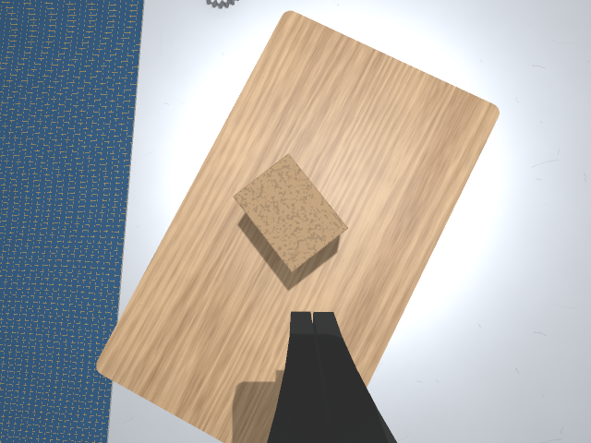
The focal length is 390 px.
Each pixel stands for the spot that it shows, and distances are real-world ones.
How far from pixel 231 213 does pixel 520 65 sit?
1.224ft

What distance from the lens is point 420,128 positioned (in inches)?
17.67

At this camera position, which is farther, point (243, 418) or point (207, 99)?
point (207, 99)

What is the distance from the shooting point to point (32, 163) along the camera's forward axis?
1.278 m

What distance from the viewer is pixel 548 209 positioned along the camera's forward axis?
1.432 feet

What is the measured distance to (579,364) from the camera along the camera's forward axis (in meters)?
0.421

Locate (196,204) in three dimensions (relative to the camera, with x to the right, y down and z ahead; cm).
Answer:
(-11.4, -2.0, 45.0)

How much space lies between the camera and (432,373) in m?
0.426

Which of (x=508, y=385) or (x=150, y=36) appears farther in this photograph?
(x=150, y=36)

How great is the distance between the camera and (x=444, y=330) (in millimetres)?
429

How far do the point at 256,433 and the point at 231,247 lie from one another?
20.3 cm

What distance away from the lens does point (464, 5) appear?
0.460 metres

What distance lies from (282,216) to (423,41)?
0.280 meters

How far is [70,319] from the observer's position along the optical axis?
123.0cm

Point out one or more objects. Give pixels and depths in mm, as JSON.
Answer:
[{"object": "box", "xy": [290, 212], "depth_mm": 355}]

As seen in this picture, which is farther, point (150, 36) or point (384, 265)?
point (150, 36)

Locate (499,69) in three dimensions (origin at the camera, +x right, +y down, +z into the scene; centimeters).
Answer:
(23.4, -17.5, 45.2)

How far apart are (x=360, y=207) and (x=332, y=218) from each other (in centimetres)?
10.0
